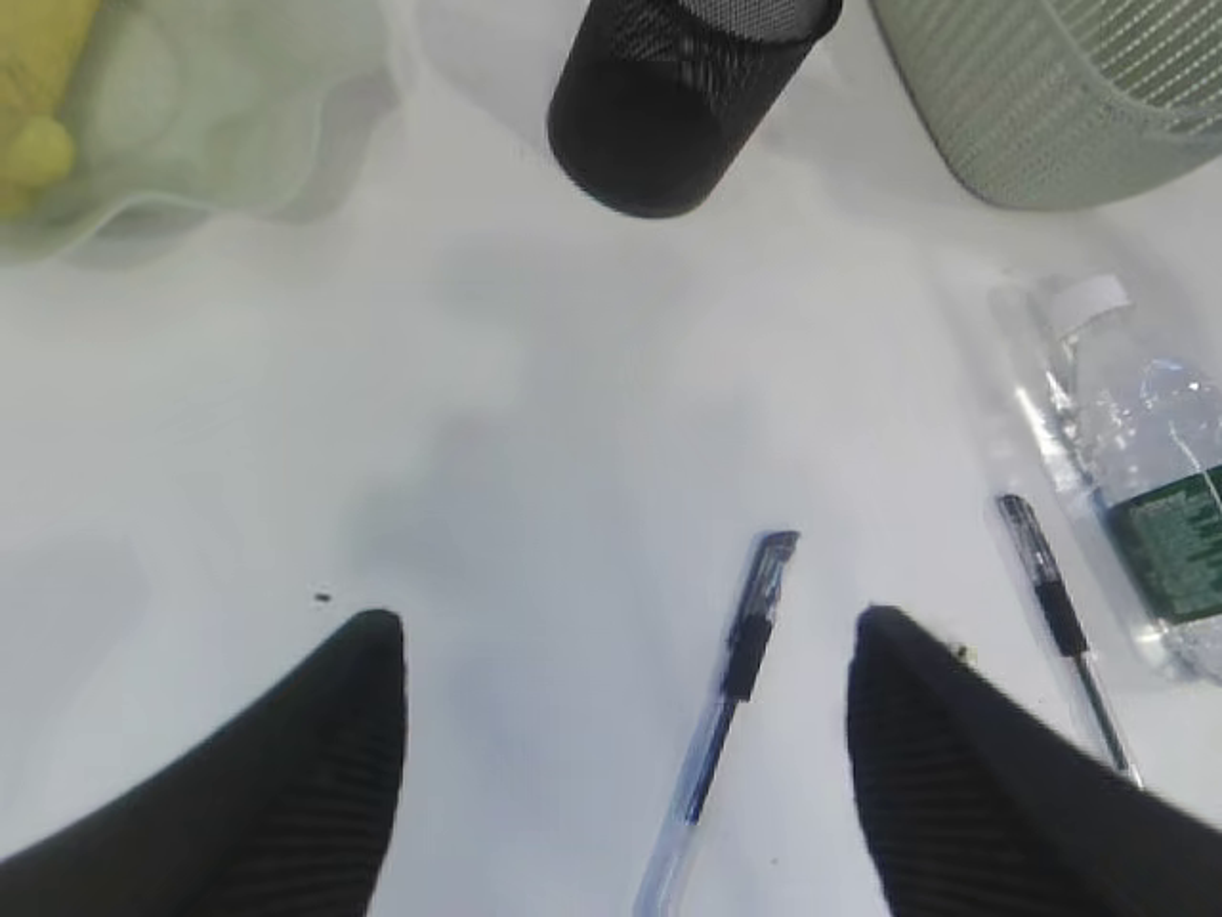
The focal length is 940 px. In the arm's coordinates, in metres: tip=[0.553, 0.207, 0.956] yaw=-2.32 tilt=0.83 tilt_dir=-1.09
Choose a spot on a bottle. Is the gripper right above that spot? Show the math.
Bottle: pixel (1146, 518)
Going straight down, the gripper lands at: (404, 758)
Gap right in the image: about 0.285 m
Gap up in the image: about 0.100 m
Image right, in the arm's axes = (cos(yaw), sin(yaw)) = (cos(-2.32), sin(-2.32)) = (-0.681, -0.732)
Image up, in the arm's axes = (-sin(yaw), cos(yaw)) = (0.732, -0.681)
Move = gap right * image right + gap up * image up = 0.285 * (-0.681, -0.732) + 0.100 * (0.732, -0.681) = (-0.121, -0.277) m
New position = tip + move = (0.553, 0.207) + (-0.121, -0.277) = (0.432, -0.070) m
Length of the move = sqrt((-0.121)^2 + (-0.277)^2) = 0.302 m
Lined up (within 0.02 m)? 0.302 >= 0.02, so no
